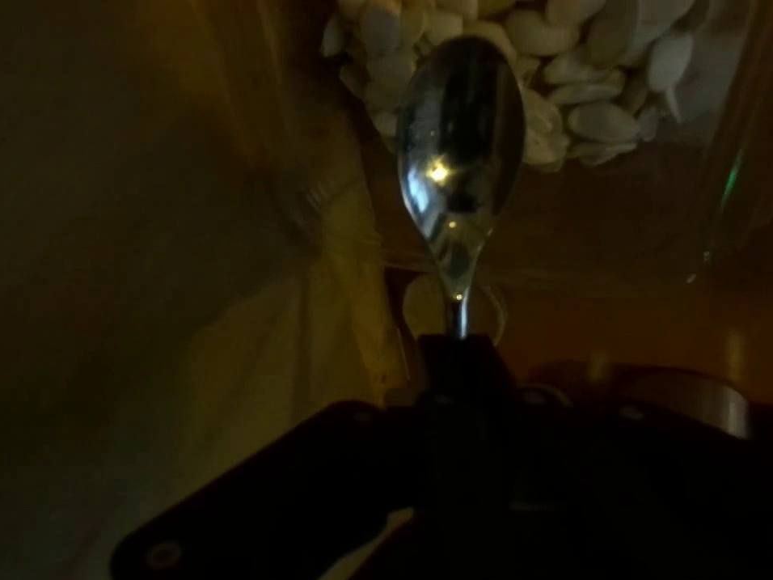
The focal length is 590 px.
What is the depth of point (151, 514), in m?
0.179
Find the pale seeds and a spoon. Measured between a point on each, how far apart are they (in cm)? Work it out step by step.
Pale seeds: at (597, 74), depth ≈ 16.9 cm
Spoon: at (464, 130), depth ≈ 14.7 cm
Difference across the image ≈ 4.8 cm
Depth difference = 16.9 - 14.7 = 2.2 cm
Total distance = √(difference across the image² + depth difference²) = √(4.8² + 2.2²) = 5.3 cm
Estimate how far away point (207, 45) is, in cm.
16.9
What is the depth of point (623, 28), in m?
0.157
